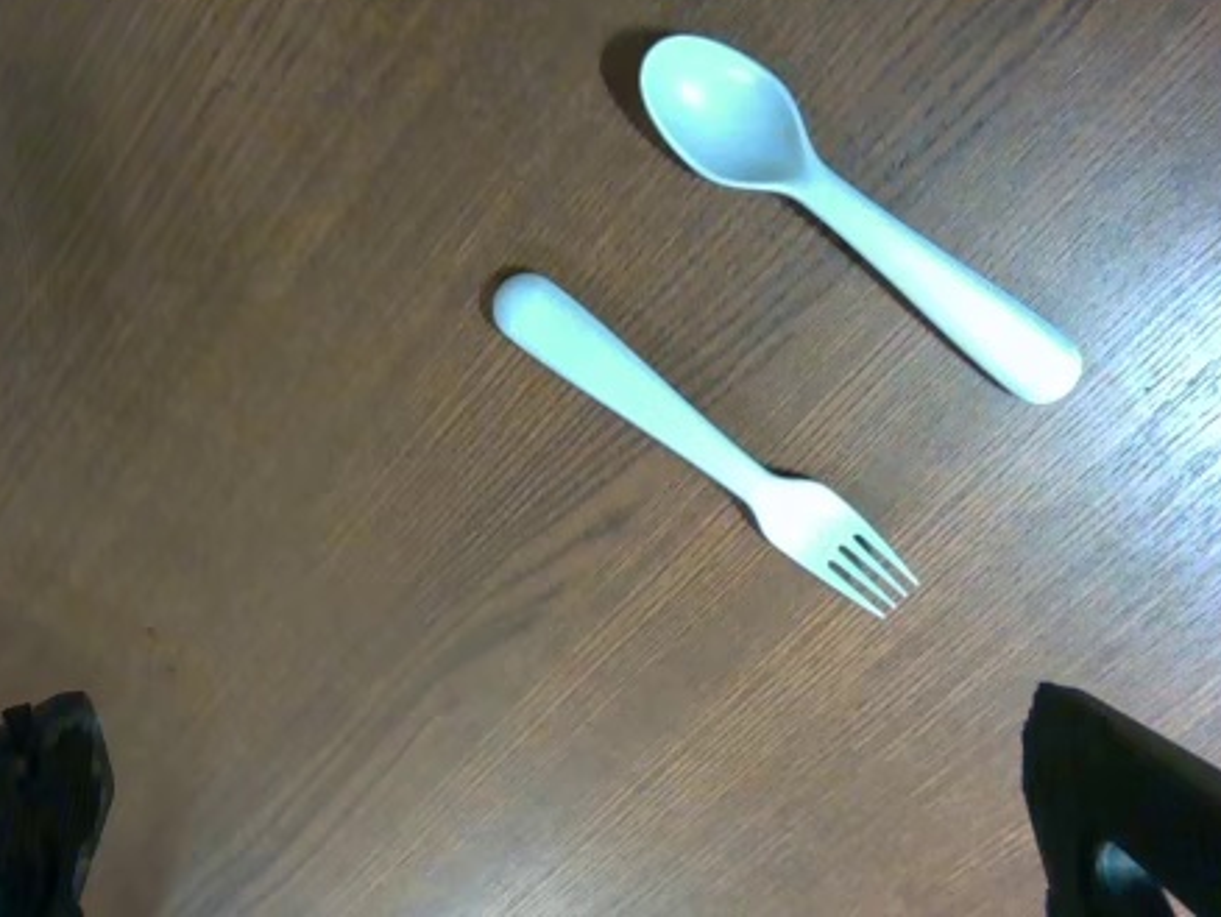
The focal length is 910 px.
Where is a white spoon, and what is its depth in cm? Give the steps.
Location: (720, 104)
Edges: (654, 51), (1046, 403)
Span in pixels = √((1046 − 654)² + (403 − 51)²) = 527 px
Real span ≈ 15.7 cm
Depth = focal length × real span / span in pixels = 910 × 15.7 / 527 = 27.1 cm
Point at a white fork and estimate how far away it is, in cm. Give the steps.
Location: (807, 517)
Edges: (497, 291), (904, 594)
Span in pixels = √((904 − 497)² + (594 − 291)²) = 507 px
Real span ≈ 16.7 cm
Depth = focal length × real span / span in pixels = 910 × 16.7 / 507 = 30.0 cm
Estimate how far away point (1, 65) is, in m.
0.283
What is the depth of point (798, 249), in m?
0.274
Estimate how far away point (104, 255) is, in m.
0.297
